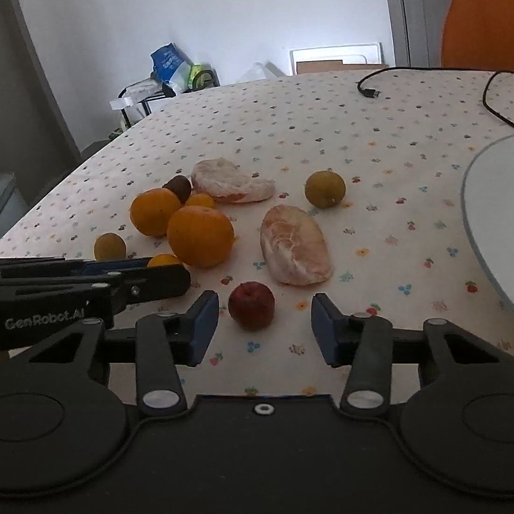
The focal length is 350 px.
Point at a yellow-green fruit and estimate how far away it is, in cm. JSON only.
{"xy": [325, 187], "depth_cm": 23.2}
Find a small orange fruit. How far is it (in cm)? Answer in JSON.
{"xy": [151, 209], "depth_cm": 24.5}
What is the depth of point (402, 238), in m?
0.197
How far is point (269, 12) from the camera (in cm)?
154.4
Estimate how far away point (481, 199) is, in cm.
16.2
